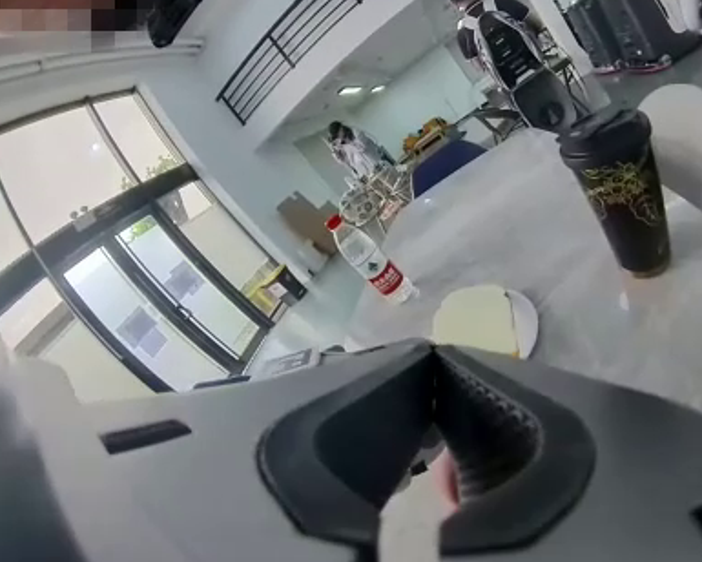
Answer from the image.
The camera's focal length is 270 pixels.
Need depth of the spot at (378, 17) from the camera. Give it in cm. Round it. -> Depth: 279 centimetres.
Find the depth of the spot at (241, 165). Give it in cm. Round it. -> 444 centimetres from the camera.
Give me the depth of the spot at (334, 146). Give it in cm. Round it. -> That's 326 centimetres.
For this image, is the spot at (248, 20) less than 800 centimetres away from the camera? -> Yes.
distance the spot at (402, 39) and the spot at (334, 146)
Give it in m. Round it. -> Looks like 2.49 metres.
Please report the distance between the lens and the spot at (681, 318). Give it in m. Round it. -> It's roughly 0.15 metres from the lens.
